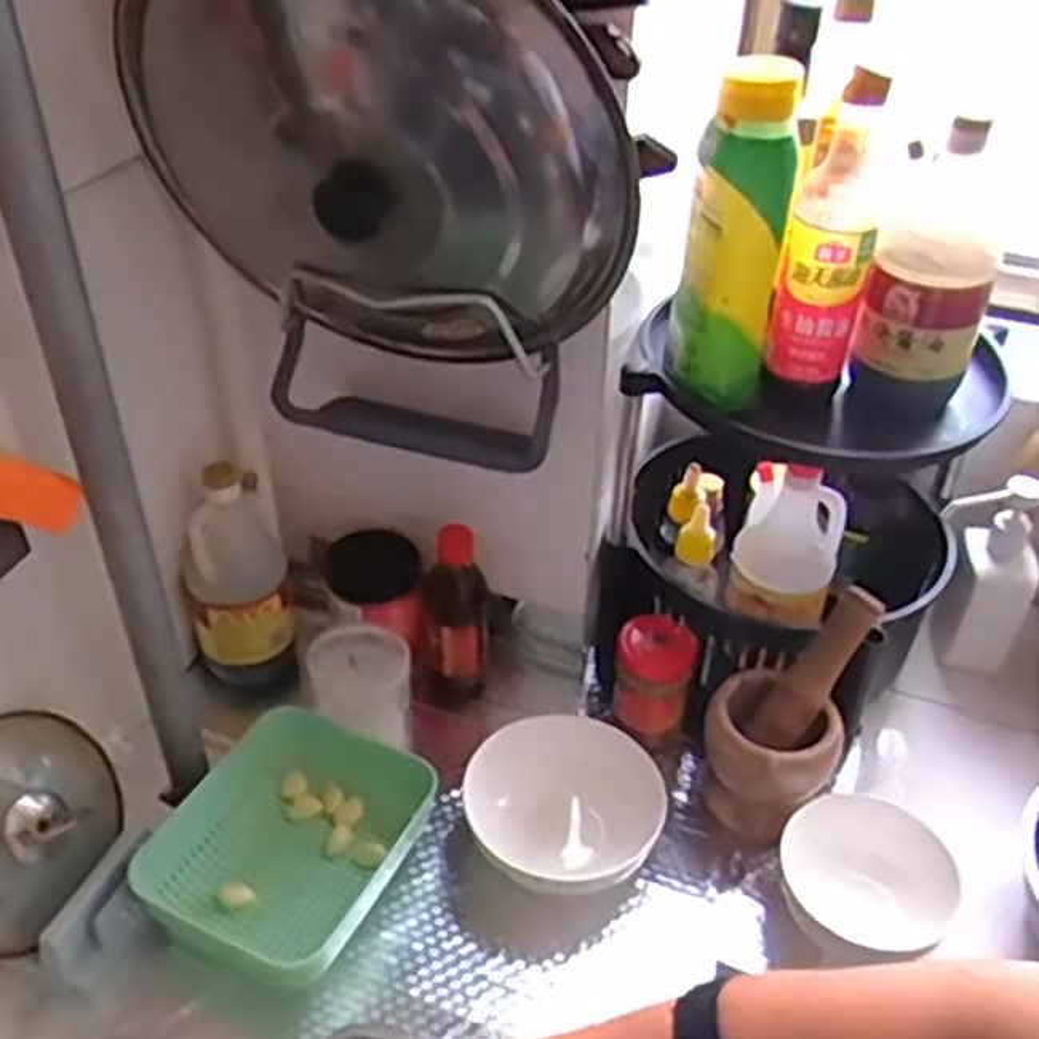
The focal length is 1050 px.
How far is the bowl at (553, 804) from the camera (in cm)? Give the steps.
Endpoints: (462, 801), (667, 801)
True span ≈ 16.1 cm
Span in pixels = 667 − 462 = 205 px
Depth = focal length × true span ÷ span in pixels = 1050 × 16.1 ÷ 205 = 82.5 cm
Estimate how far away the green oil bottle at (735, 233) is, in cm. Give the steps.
Endpoints: (769, 55), (708, 402)
True span ≈ 24.3 cm
Span in pixels = √((769 − 708)² + (402 − 55)²) = 352 px
Depth = focal length × true span ÷ span in pixels = 1050 × 24.3 ÷ 352 = 72.5 cm
